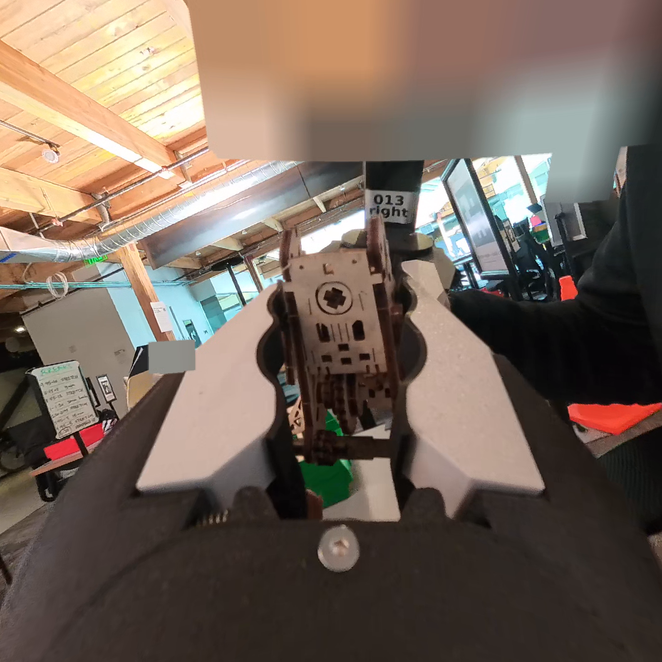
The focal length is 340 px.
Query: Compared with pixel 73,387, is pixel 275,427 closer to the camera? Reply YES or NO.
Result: YES
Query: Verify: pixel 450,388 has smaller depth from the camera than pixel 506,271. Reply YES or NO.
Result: YES
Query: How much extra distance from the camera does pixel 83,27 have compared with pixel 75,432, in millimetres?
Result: 726
